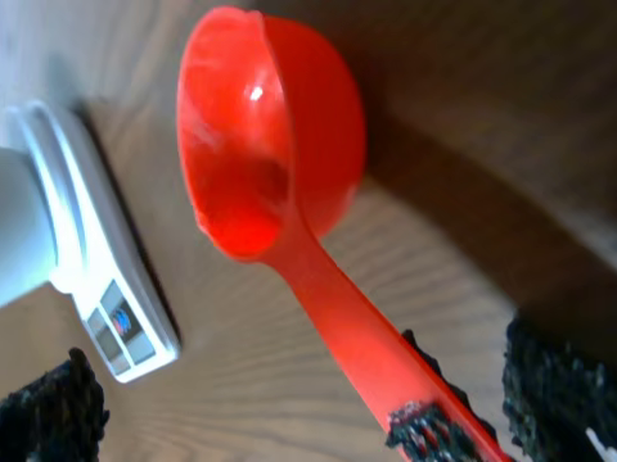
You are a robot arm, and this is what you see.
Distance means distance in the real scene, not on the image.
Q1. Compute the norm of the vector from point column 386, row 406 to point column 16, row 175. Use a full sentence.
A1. Point column 386, row 406 and point column 16, row 175 sit about 27.3 cm from each other.

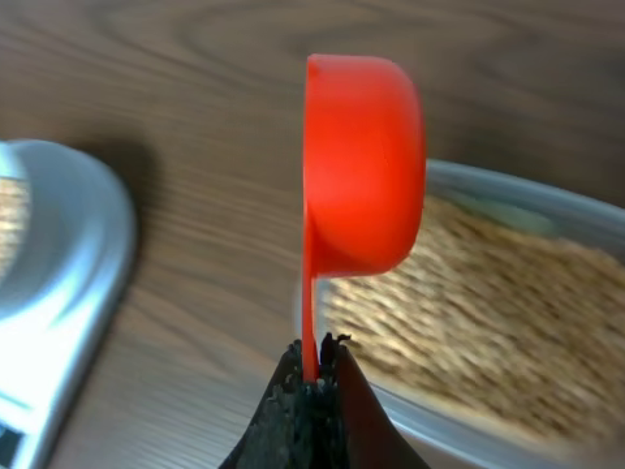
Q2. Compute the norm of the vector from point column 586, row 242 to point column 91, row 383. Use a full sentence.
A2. Point column 586, row 242 and point column 91, row 383 sit about 29.8 cm from each other.

